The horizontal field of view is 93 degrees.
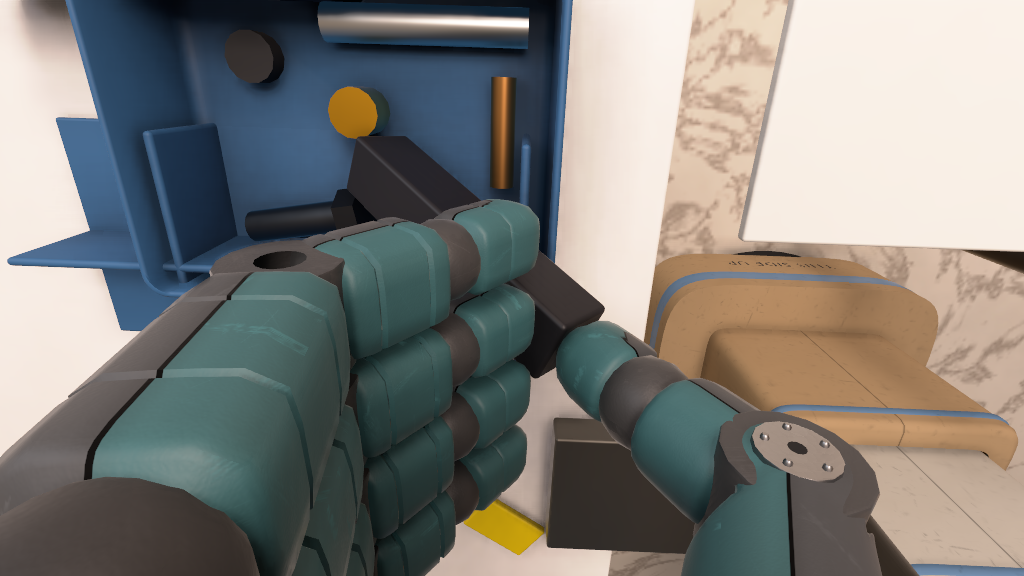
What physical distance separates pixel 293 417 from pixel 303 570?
25mm

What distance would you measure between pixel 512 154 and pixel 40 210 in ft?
0.850

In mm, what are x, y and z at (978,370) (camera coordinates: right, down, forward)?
(1097, 194, 1154)

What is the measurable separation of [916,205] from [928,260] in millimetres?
1066

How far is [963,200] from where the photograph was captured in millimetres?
243

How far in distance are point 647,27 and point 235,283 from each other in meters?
0.215

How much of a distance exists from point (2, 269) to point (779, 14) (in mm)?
1095

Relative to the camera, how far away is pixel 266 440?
55mm

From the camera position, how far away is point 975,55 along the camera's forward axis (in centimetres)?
21.9

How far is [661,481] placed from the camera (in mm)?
125

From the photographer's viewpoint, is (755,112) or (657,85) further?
(755,112)

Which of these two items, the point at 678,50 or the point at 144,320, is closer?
the point at 678,50

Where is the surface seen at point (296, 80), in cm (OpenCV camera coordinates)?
(-10.3, -9.9, 23.5)

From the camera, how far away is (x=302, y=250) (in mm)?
103

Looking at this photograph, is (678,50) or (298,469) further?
(678,50)

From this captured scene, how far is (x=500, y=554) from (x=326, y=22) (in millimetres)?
348

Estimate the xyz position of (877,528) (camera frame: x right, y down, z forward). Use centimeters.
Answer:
(16.2, 10.6, 21.7)

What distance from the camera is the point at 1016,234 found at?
24.9cm

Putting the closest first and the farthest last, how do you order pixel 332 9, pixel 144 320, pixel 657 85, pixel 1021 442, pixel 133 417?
pixel 133 417 → pixel 332 9 → pixel 657 85 → pixel 144 320 → pixel 1021 442

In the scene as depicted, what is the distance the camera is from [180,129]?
0.717ft

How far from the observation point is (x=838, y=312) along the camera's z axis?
0.892 metres

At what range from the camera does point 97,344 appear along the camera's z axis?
0.298m

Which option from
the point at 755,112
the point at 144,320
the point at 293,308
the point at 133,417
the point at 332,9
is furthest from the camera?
the point at 755,112
